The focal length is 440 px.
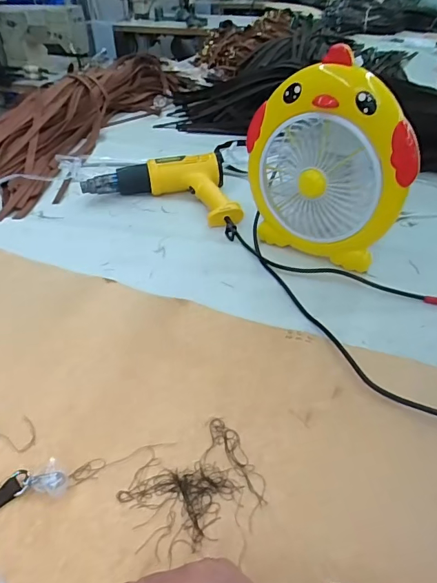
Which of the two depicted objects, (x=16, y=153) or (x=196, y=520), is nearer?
(x=196, y=520)

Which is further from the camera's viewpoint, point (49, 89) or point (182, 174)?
point (49, 89)

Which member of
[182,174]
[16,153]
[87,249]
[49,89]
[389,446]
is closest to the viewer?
[389,446]

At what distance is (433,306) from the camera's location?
1.938 feet

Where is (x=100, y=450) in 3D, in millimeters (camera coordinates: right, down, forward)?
(-120, 162, 447)

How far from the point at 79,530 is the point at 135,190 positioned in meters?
0.64

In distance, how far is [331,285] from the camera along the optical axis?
63.5cm

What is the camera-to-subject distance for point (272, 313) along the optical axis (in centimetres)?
60.3

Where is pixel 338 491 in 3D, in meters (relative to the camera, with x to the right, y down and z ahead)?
(0.110, 0.185, 0.405)

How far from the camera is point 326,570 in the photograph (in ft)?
1.18

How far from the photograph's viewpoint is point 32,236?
782mm

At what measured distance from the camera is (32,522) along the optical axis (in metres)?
0.39

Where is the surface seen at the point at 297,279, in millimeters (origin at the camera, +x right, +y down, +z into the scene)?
(117, -18, 649)

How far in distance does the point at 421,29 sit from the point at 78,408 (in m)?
2.43

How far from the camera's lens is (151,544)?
376 millimetres

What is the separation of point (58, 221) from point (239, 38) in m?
1.13

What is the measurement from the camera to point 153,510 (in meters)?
0.40

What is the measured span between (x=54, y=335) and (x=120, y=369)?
0.11 metres

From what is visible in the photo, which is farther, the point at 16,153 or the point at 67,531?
the point at 16,153

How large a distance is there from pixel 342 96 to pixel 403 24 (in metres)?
2.07

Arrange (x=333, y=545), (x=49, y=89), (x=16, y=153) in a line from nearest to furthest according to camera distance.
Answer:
(x=333, y=545)
(x=16, y=153)
(x=49, y=89)

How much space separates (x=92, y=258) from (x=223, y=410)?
1.221 feet

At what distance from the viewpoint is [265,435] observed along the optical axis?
1.489 ft
